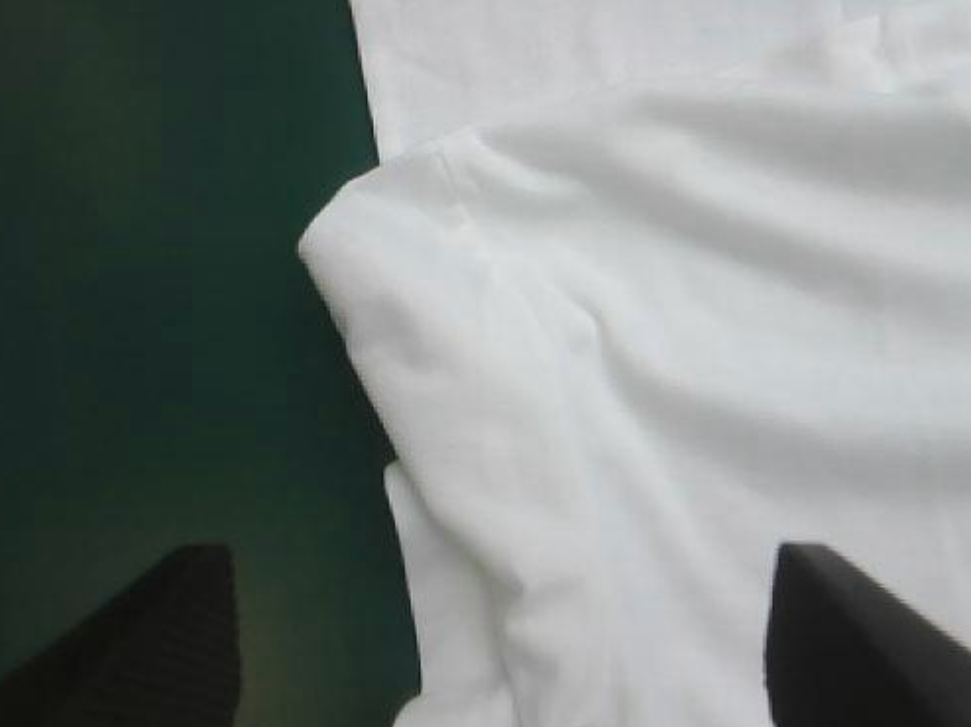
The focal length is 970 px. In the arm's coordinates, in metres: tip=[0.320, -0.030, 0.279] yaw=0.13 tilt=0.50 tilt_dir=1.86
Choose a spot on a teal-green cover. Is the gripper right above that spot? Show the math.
Teal-green cover: at (77, 228)
Spot straight below the gripper: (558, 534)
Error right in the picture ≈ -0.167 m
Error up in the picture ≈ 0.110 m
Picture right, in the arm's axes = (cos(yaw), sin(yaw)) = (cos(0.13), sin(0.13)) = (0.992, 0.130)
Picture up, in the arm's axes = (-sin(yaw), cos(yaw)) = (-0.130, 0.992)
Move = error right · picture right + error up · picture up = -0.167 · (0.992, 0.130) + 0.110 · (-0.130, 0.992) = (-0.180, 0.087) m
Goal = tip + move = (0.320, -0.030) + (-0.180, 0.087) = (0.140, 0.057) m
Length of the move = √((-0.180)² + 0.087²) = 0.200 m
Lined up (within 0.02 m)? 0.200 ≥ 0.02, so no
